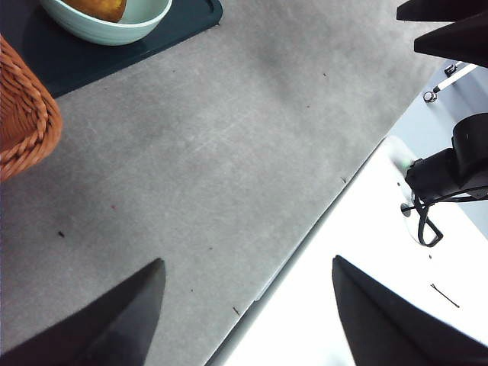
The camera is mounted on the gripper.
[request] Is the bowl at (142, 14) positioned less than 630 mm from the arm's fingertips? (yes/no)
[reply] Yes
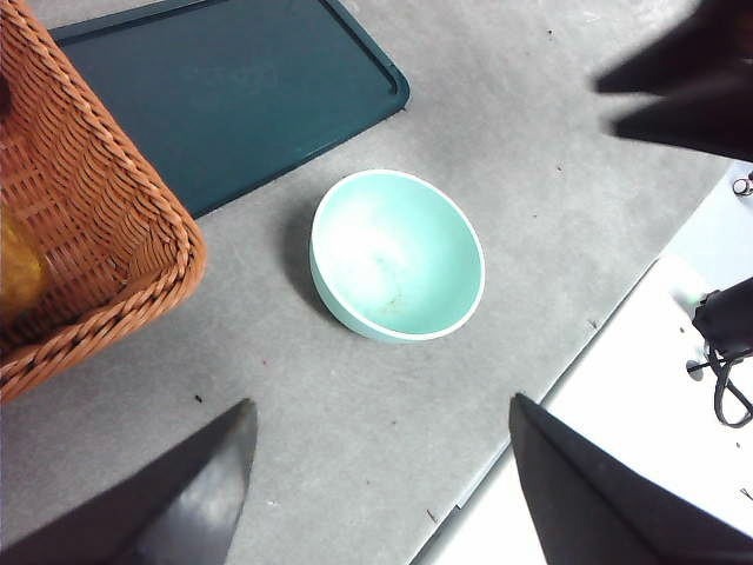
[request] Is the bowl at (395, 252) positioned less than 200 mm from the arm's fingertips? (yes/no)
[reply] No
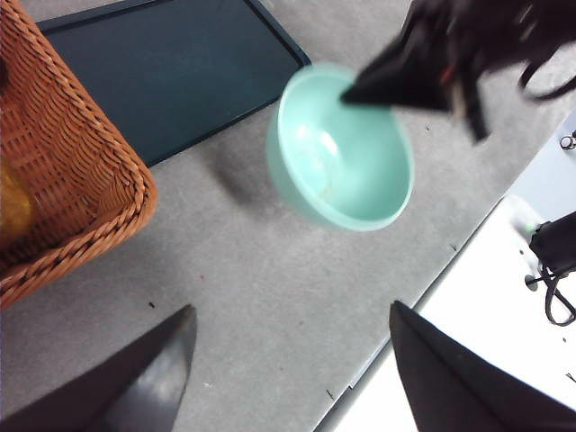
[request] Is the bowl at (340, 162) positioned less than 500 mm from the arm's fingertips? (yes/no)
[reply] Yes
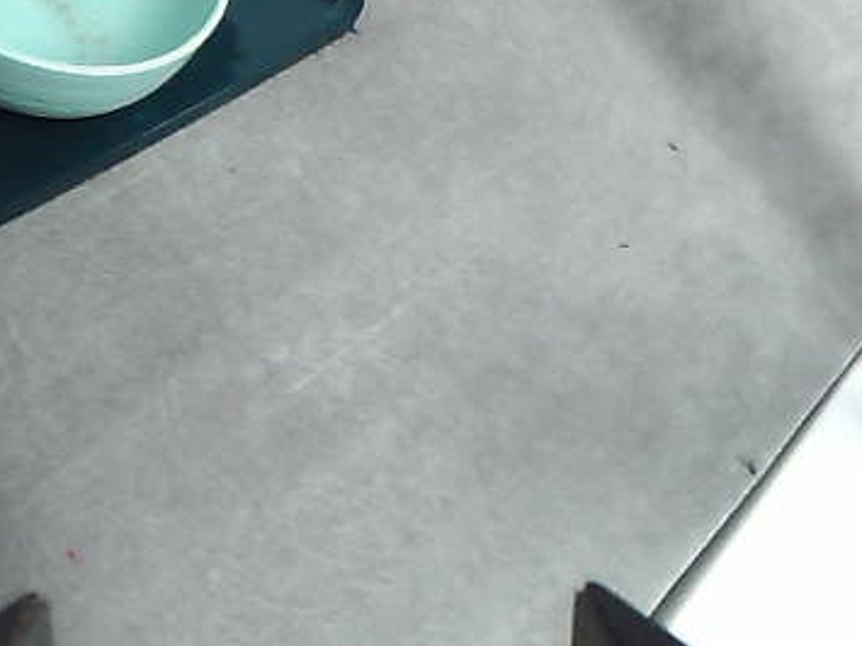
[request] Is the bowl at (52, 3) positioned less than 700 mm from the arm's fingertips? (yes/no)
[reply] Yes
